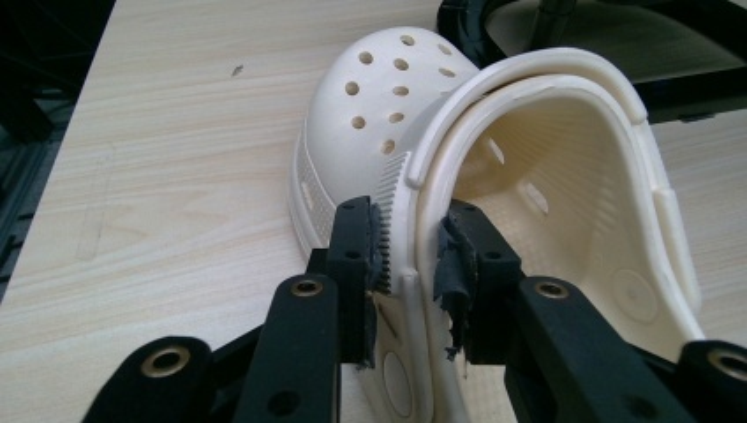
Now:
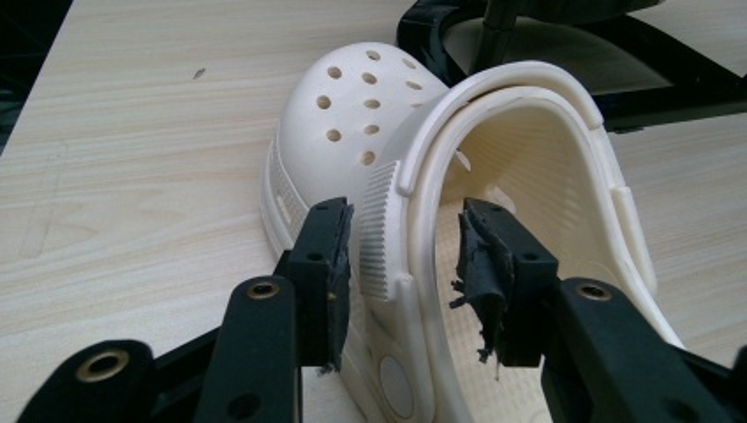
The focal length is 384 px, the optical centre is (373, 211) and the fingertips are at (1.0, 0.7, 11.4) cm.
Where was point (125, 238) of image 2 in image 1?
[172, 241]
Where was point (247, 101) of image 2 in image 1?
[285, 97]
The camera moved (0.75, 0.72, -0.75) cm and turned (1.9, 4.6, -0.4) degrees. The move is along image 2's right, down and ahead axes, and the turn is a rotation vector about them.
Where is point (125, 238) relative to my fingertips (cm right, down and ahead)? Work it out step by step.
Same point in image 1: (172, 241)
Lens distortion: small
Corrected for the turn = (172, 241) rotated by (-1.9, -4.6, 0.4) degrees = (130, 254)
Disparity in y = 254 - 238 = 16 px
Pixels from centre = 254 - 211 = 43 px
Depth = (focal length * move down - pixels from centre * move ahead) / disparity = (384 * 0.72 - 43 * (-0.75)) / 16 = (276.48 - (-32.25)) / 16 = 308.73 / 16 = 19.3 cm
Right of the camera = (x - centre x) * depth / focal length = (125 - 373) * 19.3 / 384 = -12.5 cm
Down from the camera = (y - centre y) * depth / focal length = (238 - 211) * 19.3 / 384 = 1.4 cm
From the fingertips = (right, down, depth) - fingertips = (-12.5, 1.4, 19.3) - (1.0, 0.7, 11.4) = (-13.5, 0.7, 7.9) cm
Between the fingers? no
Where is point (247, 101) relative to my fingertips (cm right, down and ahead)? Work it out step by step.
Same point in image 1: (285, 97)
Lens distortion: small
Corrected for the turn = (285, 97) rotated by (-1.9, -4.6, 0.4) degrees = (254, 108)
Disparity in x = 254 - 247 = 7 px, too small to triangulate
Depth by eye ≈ 27.4 cm
Right of the camera = (x - centre x) * depth / focal length = (247 - 373) * 27.4 / 384 = -9.0 cm
Down from the camera = (y - centre y) * depth / focal length = (101 - 211) * 27.4 / 384 = -7.8 cm
From the fingertips = (right, down, depth) - fingertips = (-9.0, -7.8, 27.4) - (1.0, 0.7, 11.4) = (-10.0, -8.5, 16.0) cm
Between the fingers? no
